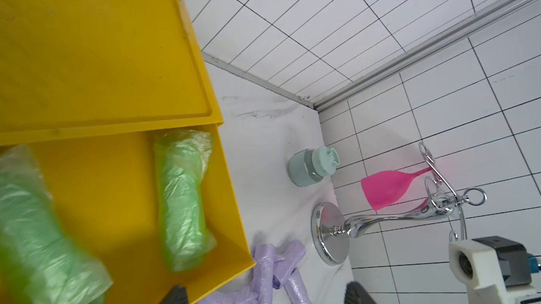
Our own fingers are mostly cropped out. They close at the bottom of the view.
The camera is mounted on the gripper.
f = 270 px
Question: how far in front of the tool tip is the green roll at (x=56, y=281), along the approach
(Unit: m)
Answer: Close to 0.043m.

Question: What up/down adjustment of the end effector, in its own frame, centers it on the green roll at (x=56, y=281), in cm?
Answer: Move the gripper 5.0cm down.

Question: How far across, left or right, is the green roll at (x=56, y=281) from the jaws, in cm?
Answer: 11.9cm to the left, approximately.

